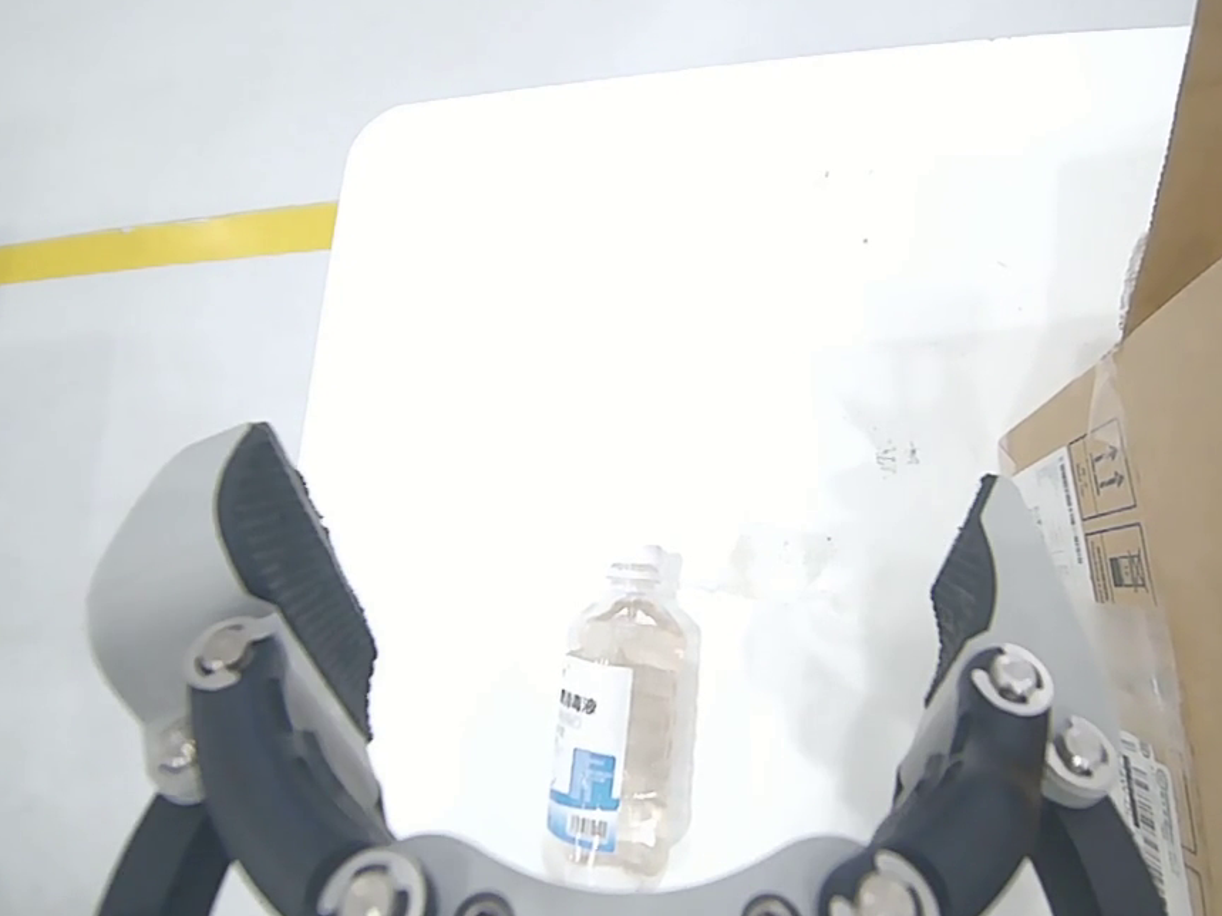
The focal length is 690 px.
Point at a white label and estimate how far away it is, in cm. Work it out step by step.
Pixel: (592, 694)
Opposite edges: (581, 846), (598, 663)
Apparent size = sqrt((598 - 581)^2 + (846 - 663)^2) = 184 px
Real size ≈ 9.0 cm
Depth = focal length * real size / apparent size = 690 * 9.0 / 184 = 33.8 cm
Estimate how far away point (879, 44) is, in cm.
112.6
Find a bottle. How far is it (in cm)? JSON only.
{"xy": [618, 810], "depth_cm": 33.8}
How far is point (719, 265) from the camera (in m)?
0.451
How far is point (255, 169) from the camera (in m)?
1.360
